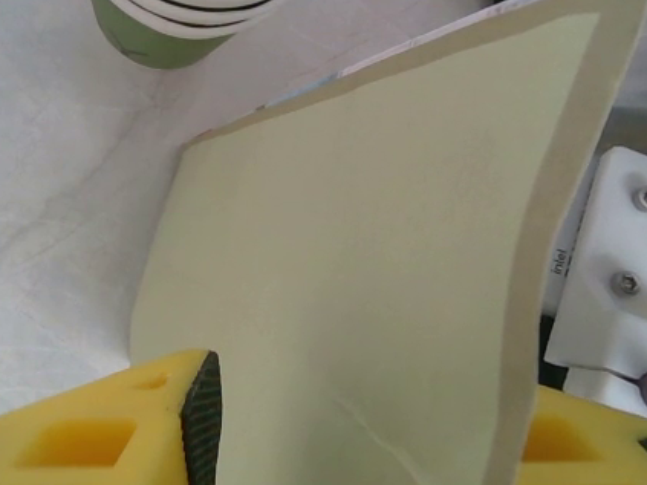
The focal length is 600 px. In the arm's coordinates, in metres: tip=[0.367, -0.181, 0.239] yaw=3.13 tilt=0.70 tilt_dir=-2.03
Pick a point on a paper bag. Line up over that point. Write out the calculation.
Paper bag: at (399, 244)
Where the gripper would land: (303, 380)
Offset right in the picture ≈ 0.010 m
Offset up in the picture ≈ 0.021 m
Picture right, in the arm's axes = (cos(yaw), sin(yaw)) = (cos(3.13), sin(3.13)) = (-1.000, 0.012)
Picture up, in the arm's axes = (-sin(yaw), cos(yaw)) = (-0.012, -1.000)
Move = offset right × picture right + offset up × picture up = 0.010 × (-1.000, 0.012) + 0.021 × (-0.012, -1.000) = (-0.010, -0.021) m
Goal = tip + move = (0.367, -0.181) + (-0.010, -0.021) = (0.357, -0.202) m
Length of the move = √((-0.010)² + (-0.021)²) = 0.023 m
Already lined up (within 0.02 m)? 0.023 ≥ 0.02, so no
